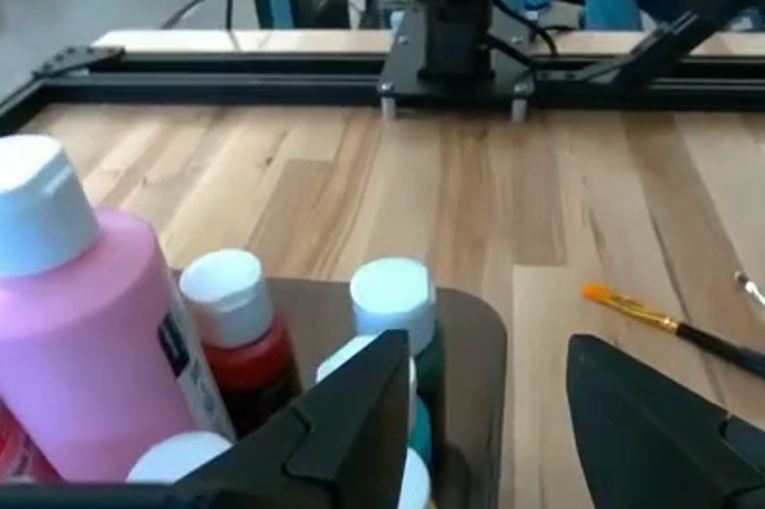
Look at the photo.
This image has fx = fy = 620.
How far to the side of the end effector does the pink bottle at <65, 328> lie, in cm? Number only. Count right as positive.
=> -9.3
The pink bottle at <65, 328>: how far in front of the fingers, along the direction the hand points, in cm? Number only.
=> 2.7
